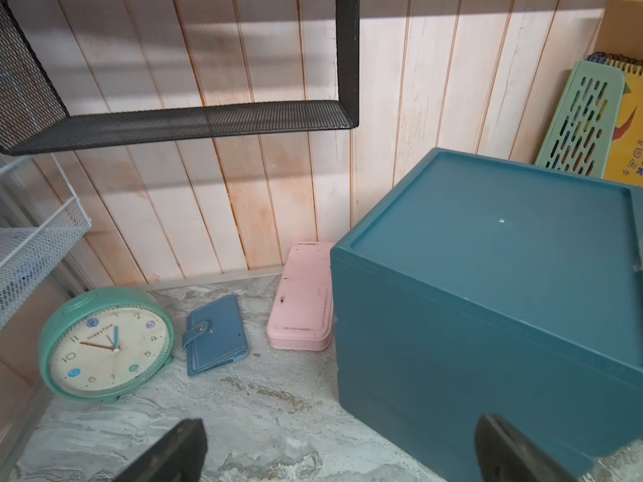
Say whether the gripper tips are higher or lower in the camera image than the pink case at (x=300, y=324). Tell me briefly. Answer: In the camera image, the gripper tips appear lower than the pink case at (x=300, y=324).
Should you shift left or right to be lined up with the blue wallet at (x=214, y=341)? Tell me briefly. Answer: The answer is left.
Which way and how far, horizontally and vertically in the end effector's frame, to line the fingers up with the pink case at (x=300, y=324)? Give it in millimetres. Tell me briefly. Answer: Shift 54 millimeters to the left and 160 millimeters down.
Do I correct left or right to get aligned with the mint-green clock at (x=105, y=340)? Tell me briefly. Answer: Left!
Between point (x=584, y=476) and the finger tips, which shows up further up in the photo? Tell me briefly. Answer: The finger tips are further up in the photo.
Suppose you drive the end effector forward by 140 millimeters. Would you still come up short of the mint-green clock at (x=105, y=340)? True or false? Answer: true
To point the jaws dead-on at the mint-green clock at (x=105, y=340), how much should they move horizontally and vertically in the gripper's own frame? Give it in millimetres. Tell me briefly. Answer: Shift 265 millimeters to the left and 132 millimeters down.
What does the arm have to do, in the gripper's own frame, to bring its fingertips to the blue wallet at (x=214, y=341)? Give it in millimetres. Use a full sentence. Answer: Move the gripper 171 millimeters to the left, 180 millimeters down and 244 millimeters forward.
